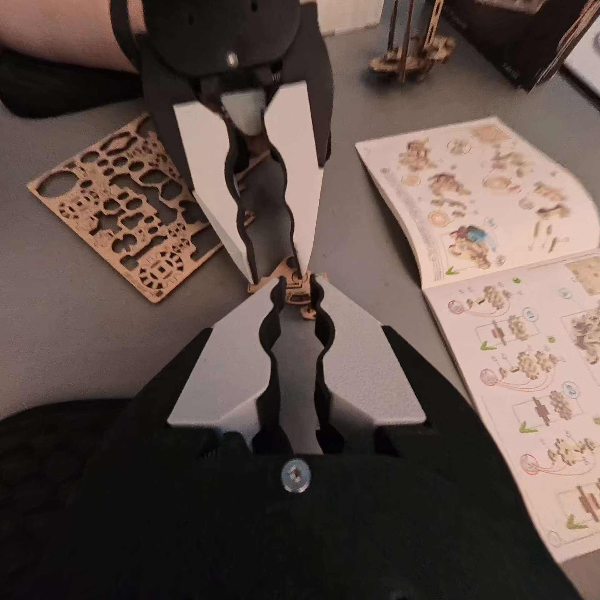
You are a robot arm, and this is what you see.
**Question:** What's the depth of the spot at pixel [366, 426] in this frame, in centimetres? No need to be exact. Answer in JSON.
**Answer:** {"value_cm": 6}

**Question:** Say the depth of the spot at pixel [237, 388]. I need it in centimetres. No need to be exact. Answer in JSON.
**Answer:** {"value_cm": 7}

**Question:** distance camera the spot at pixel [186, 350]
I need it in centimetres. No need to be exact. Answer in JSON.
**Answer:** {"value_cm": 9}

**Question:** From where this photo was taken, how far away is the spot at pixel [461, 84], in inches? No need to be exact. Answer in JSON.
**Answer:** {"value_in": 10}

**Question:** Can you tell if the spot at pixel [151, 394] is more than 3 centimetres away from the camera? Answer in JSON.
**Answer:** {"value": true}

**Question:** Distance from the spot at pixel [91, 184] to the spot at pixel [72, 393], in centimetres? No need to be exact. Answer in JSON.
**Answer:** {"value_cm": 17}

